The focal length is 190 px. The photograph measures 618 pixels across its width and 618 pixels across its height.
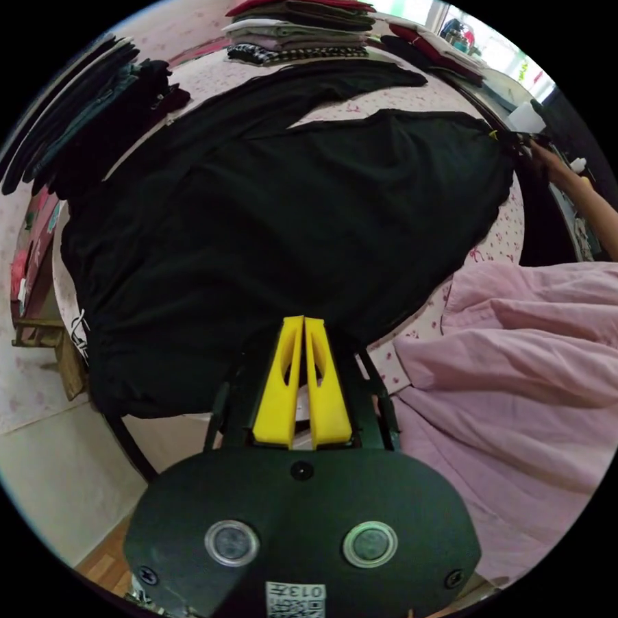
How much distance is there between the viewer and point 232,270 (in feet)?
0.651

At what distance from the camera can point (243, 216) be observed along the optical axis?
0.203 metres

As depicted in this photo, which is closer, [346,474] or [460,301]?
[346,474]

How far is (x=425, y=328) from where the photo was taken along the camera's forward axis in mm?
203

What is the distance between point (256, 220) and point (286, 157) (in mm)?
105

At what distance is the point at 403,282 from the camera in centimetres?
20.4

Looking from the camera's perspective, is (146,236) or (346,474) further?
(146,236)

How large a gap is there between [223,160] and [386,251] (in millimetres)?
247

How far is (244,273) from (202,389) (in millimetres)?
138

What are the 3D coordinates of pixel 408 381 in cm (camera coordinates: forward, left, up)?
(20.4, -12.1, -8.6)

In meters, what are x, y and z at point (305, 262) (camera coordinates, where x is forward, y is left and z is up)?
(0.200, 0.004, 0.049)

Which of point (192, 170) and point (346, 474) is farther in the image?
point (192, 170)

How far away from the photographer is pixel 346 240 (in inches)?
7.96

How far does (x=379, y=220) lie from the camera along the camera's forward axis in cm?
20.5

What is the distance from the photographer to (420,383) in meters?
0.196

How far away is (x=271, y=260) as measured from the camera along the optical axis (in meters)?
0.200

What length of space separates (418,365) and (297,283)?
162 millimetres

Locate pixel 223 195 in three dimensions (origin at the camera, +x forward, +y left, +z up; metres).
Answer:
(0.204, 0.105, 0.143)

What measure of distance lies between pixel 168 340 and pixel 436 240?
13.87 inches

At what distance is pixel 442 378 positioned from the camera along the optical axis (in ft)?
0.591

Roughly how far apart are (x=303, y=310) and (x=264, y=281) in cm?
5.2
